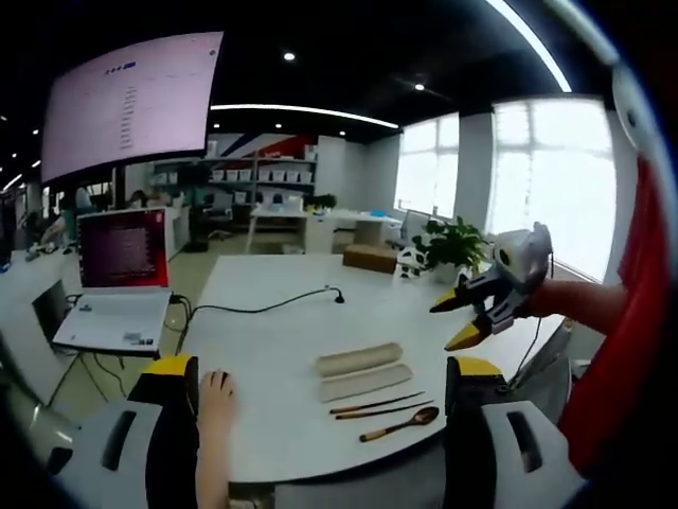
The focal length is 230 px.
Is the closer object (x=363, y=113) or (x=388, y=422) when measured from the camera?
(x=388, y=422)

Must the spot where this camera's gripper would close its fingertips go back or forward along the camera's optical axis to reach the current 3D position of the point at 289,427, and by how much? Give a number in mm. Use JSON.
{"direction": "forward", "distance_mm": 209}

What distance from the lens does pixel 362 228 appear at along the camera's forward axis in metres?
4.285

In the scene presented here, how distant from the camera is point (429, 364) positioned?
0.528 m

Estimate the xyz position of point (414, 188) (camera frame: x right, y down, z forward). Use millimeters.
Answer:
(1637, -1357, 4078)

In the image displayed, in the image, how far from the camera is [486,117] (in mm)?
2077

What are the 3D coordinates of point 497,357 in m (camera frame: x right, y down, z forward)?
(0.533, 0.325, 0.521)

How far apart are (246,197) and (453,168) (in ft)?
15.801

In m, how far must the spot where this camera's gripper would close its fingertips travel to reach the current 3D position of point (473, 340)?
0.213

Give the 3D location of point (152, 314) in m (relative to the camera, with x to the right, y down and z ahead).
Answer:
(-0.452, 0.144, 0.416)

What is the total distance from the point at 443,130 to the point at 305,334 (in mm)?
3996

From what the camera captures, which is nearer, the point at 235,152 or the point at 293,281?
the point at 293,281

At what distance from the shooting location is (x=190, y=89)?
1.128ft

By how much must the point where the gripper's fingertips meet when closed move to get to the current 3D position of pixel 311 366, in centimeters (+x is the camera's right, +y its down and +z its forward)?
(-4.7, 22.2, 38.8)

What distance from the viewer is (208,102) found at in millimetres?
382

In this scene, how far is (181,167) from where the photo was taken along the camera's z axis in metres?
3.188

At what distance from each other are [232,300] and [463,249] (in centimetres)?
109.6

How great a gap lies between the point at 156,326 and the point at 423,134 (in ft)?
15.458

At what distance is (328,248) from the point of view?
11.118 feet

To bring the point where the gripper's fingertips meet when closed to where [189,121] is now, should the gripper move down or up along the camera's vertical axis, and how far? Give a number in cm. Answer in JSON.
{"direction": "up", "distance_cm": 37.3}

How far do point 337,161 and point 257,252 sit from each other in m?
3.710

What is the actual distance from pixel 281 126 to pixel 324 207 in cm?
359.5

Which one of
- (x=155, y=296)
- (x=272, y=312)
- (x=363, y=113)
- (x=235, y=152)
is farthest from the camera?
(x=235, y=152)

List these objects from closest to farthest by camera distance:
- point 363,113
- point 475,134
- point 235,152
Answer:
1. point 475,134
2. point 363,113
3. point 235,152

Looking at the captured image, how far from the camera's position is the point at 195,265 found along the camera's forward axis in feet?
9.891

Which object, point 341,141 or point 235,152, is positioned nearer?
point 235,152

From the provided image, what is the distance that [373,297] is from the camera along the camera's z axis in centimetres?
90.9
